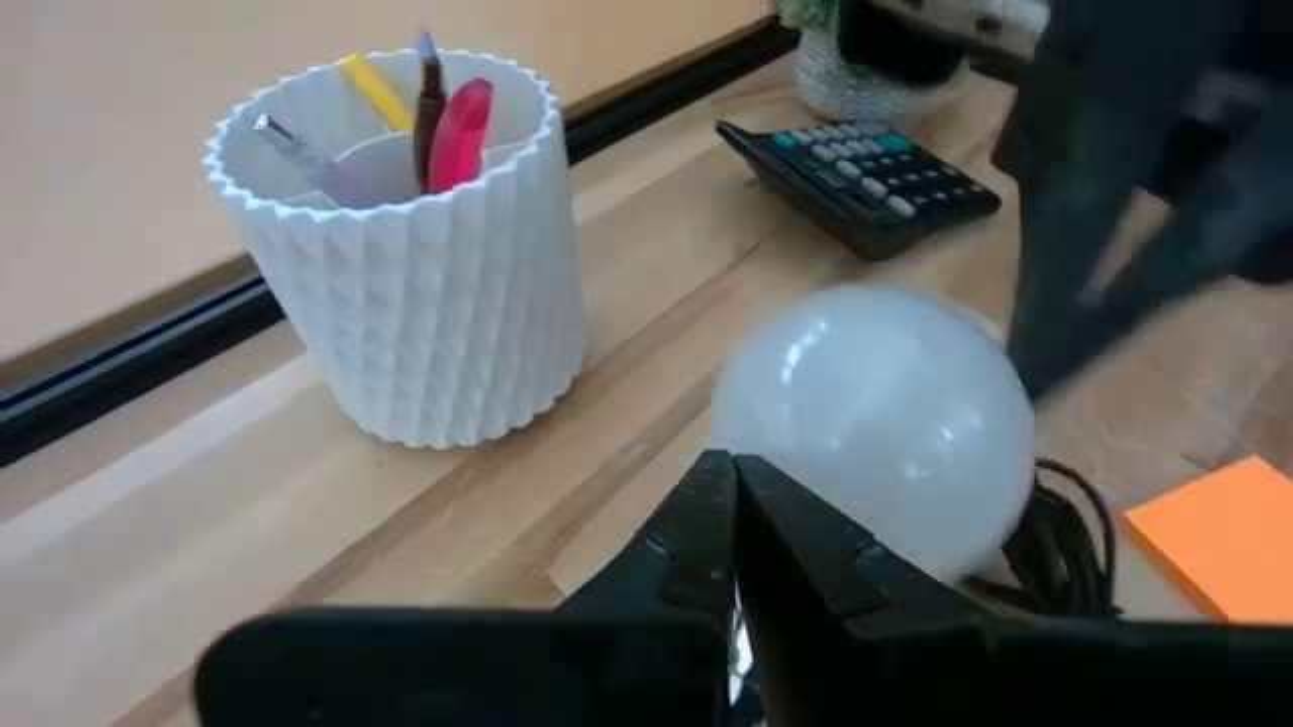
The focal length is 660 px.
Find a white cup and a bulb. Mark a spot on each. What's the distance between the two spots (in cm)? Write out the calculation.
White cup: pixel (425, 283), depth ~ 20.5 cm
Bulb: pixel (869, 394), depth ~ 11.8 cm
Offset across the image ~ 11.5 cm
Depth offset = 20.5 - 11.8 = 8.7 cm
Straight-line distance = sqrt(offset across the image**2 + depth offset**2) = sqrt(11.5**2 + 8.7**2) = 14.4 cm
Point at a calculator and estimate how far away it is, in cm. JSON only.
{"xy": [877, 190], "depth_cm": 36.5}
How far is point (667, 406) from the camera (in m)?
0.294
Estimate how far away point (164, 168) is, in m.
0.428
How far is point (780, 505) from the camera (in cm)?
8.3
